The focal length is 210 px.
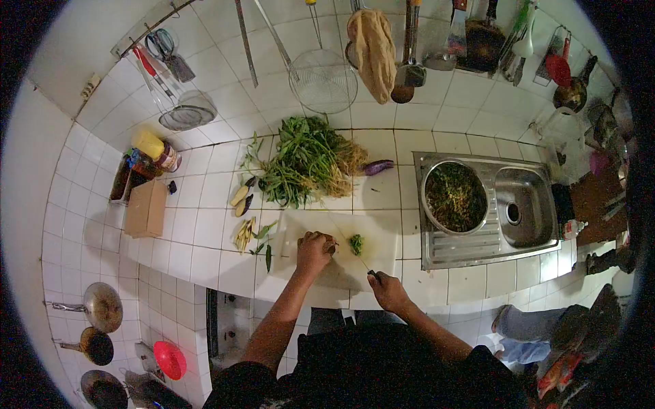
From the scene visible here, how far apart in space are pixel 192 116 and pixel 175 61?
22.0 cm

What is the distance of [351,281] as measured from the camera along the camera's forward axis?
58.3 cm

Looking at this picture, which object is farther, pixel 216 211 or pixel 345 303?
pixel 216 211

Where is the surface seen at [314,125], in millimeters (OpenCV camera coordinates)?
(-25, -260, 682)

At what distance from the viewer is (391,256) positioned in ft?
1.923

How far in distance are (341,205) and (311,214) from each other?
99 mm

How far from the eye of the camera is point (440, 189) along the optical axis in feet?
1.987

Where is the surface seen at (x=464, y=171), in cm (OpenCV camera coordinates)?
(45.8, -9.7, 55.9)

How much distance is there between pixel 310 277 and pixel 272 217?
0.265m

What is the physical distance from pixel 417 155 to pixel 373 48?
0.443 metres

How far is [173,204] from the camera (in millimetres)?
798

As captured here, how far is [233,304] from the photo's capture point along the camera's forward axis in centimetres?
123.2

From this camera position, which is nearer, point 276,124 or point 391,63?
point 391,63

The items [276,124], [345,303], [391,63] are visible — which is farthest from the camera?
[276,124]

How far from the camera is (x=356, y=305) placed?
566 mm

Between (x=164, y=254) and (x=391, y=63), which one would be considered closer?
(x=391, y=63)

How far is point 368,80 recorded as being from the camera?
1.238 feet

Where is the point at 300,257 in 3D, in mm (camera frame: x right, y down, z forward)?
(-55, 147, 545)

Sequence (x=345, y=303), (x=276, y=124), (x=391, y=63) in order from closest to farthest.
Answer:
1. (x=391, y=63)
2. (x=345, y=303)
3. (x=276, y=124)

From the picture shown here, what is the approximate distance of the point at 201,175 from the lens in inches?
31.84

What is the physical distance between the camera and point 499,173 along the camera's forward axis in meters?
0.598

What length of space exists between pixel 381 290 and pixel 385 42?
540mm

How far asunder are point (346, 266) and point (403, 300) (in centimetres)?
21.0
